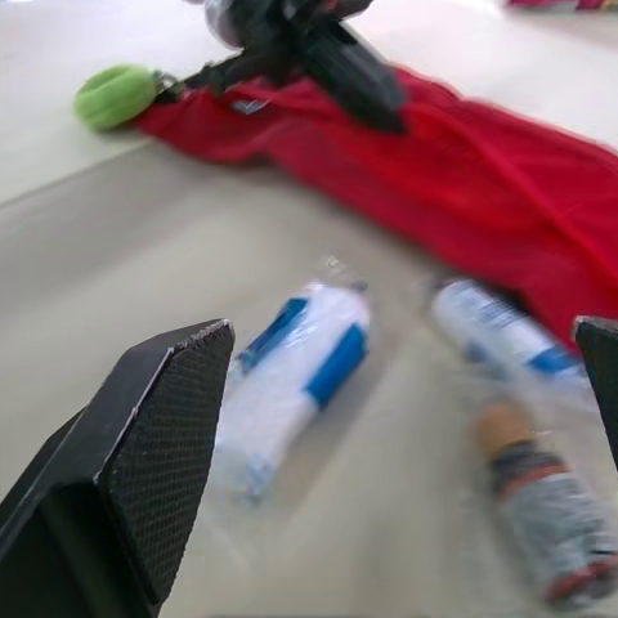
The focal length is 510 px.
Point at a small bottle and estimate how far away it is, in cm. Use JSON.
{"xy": [578, 565], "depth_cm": 14.4}
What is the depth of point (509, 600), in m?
0.157
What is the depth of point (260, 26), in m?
0.263
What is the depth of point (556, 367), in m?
0.196
